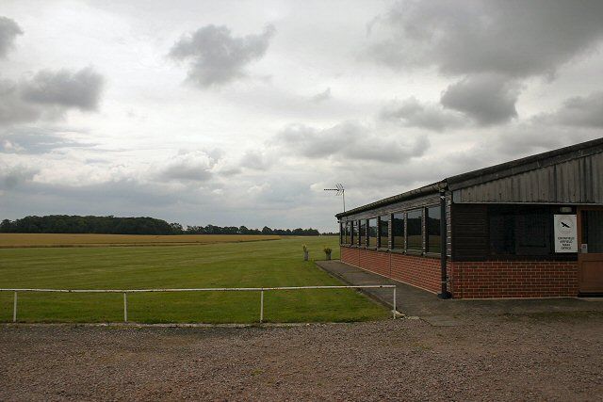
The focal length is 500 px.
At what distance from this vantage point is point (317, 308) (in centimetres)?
1355

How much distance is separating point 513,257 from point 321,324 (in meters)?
6.06

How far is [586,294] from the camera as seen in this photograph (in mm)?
13695

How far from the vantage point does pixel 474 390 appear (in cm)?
625

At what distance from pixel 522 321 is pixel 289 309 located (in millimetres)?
5863

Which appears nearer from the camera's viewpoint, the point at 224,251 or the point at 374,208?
the point at 374,208

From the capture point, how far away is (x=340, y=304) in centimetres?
1404

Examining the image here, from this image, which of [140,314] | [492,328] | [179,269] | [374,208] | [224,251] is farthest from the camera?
[224,251]

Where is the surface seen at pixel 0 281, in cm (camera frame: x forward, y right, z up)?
(2370, -1441, -383)

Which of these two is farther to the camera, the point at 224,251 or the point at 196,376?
the point at 224,251

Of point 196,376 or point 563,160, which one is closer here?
point 196,376

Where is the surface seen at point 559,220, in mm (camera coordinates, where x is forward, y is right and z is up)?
(13766, 7163, -550)

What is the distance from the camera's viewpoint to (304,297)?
15.9m

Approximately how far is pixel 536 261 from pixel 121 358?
35.8 ft

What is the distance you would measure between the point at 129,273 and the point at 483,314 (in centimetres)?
2154

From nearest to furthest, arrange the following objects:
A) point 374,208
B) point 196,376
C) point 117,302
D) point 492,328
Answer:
point 196,376 → point 492,328 → point 117,302 → point 374,208

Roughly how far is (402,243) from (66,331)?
12245 millimetres

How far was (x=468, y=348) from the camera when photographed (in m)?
8.33

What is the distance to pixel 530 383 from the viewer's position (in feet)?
21.2

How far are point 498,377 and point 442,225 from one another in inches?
290

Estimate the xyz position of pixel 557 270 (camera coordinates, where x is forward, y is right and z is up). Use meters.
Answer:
(13.66, 7.06, -1.92)

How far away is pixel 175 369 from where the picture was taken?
7383 millimetres

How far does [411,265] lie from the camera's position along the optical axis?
17547mm
